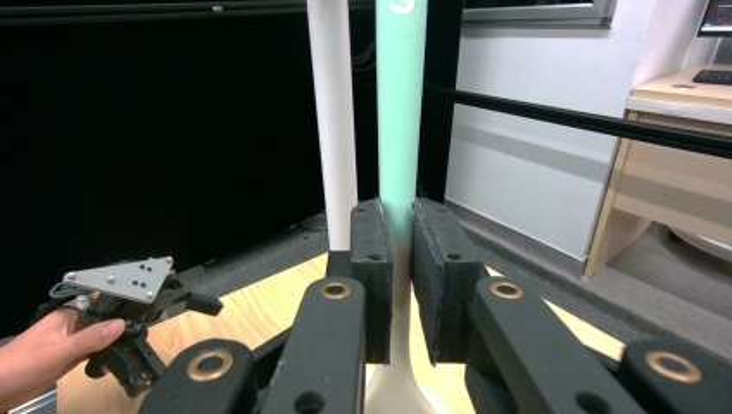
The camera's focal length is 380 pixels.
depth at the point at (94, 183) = 1.21 m.
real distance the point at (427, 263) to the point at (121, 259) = 1.57 m.
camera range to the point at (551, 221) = 1.51 m.
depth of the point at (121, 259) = 1.36 m.
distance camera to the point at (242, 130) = 1.46 m.
